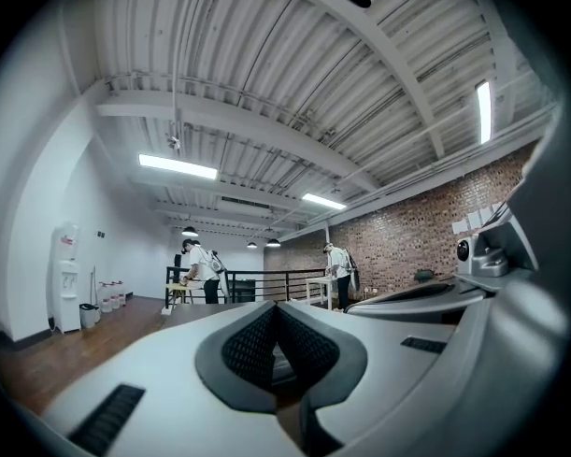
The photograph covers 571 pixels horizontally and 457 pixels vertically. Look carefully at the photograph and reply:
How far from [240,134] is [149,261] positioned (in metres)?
4.772

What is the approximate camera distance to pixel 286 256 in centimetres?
647.7

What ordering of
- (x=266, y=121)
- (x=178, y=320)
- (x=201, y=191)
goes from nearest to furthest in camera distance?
(x=178, y=320)
(x=266, y=121)
(x=201, y=191)

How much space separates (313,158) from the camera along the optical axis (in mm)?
2114

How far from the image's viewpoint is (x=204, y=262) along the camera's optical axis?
190.4cm

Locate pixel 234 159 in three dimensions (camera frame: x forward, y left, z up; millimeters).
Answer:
(2501, 992, 1353)

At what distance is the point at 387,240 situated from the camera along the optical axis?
3.250m

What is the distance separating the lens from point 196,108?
1.176 meters

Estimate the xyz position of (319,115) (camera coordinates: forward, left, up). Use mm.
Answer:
(1707, -501, 1629)

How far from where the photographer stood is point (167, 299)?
7.319 feet

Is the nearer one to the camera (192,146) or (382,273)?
(192,146)

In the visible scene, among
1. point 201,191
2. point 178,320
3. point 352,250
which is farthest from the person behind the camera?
point 352,250

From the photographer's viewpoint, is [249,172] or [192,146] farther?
[249,172]

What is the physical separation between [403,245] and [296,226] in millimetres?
4078

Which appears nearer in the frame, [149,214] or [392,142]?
[392,142]

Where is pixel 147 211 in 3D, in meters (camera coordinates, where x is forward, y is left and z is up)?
(3.166, 4.117, 0.501)

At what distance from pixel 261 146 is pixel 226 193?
147.4cm

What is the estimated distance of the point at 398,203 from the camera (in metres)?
3.099

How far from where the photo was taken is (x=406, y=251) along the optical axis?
9.104 feet

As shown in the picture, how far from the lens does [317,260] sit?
5.189 meters

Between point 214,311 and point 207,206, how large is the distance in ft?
14.278

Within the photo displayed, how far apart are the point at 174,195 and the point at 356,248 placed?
5.733m

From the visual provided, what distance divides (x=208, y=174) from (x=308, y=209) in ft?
10.458
